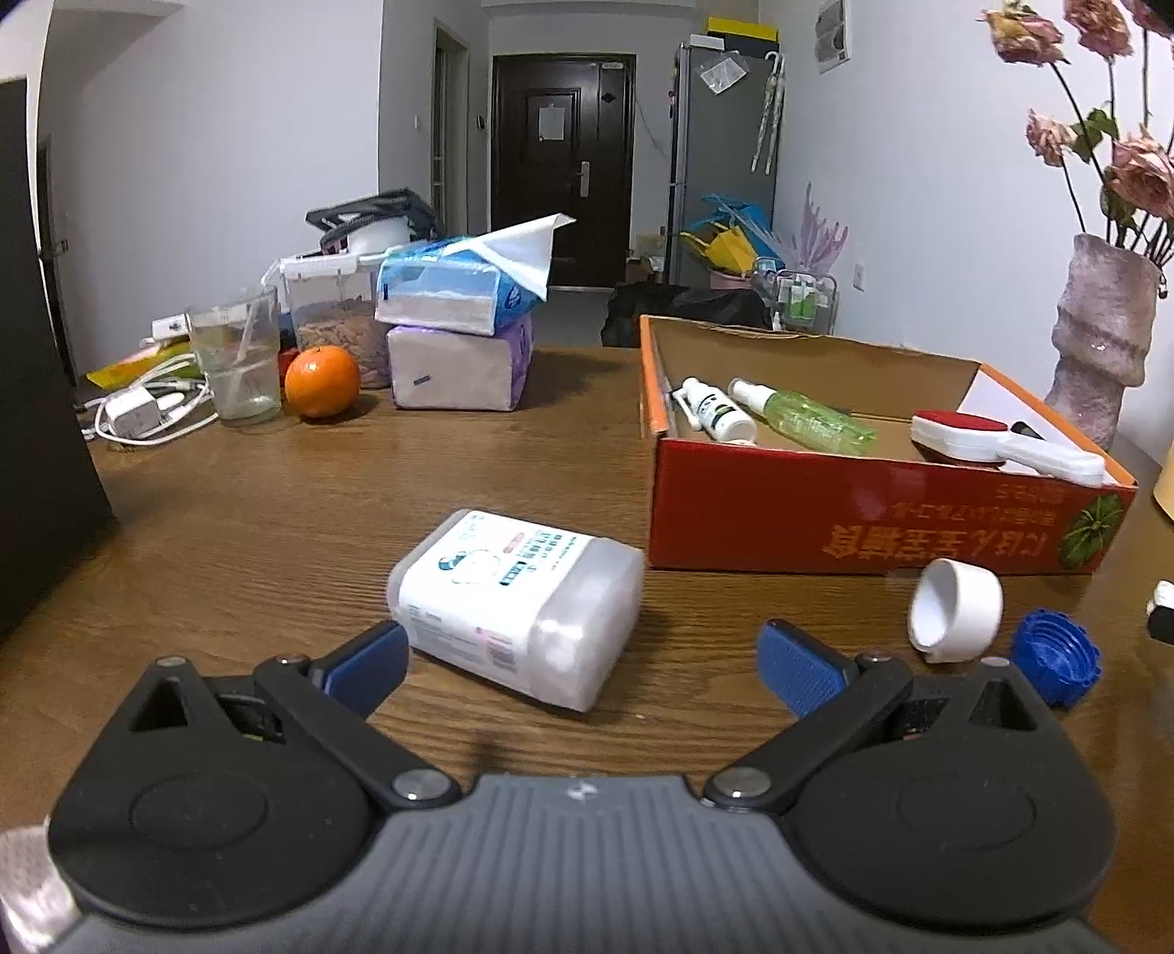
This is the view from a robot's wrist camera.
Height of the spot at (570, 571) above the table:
4.4 cm.
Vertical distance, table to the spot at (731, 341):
5.6 cm.
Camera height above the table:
17.1 cm.
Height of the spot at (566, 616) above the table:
4.2 cm.
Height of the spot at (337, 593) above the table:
0.0 cm.
